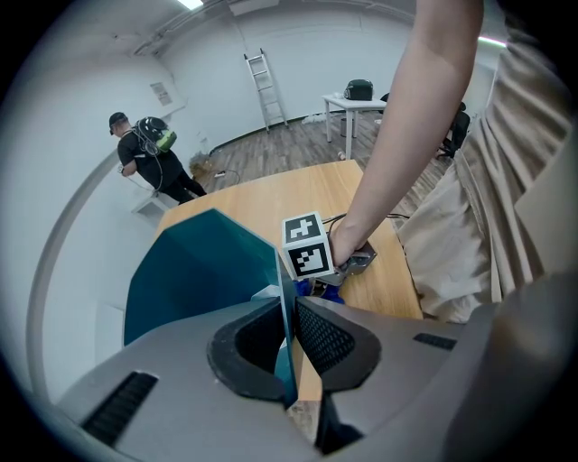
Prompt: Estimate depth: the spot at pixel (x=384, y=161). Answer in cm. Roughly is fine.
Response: 15 cm.

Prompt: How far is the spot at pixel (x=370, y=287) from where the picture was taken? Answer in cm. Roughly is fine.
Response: 33 cm.

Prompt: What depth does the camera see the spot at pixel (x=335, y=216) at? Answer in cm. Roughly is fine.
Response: 47 cm.

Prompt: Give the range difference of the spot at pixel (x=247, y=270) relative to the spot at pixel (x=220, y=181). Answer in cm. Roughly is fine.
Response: -205 cm.

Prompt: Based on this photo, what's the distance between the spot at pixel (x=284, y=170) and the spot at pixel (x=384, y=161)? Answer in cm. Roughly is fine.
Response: 208 cm.

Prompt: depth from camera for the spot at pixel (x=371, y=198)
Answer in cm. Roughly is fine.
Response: 17 cm.

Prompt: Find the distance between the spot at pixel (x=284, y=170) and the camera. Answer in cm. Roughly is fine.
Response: 202 cm.

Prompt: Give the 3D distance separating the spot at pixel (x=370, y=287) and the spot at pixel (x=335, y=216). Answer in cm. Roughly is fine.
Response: 26 cm.

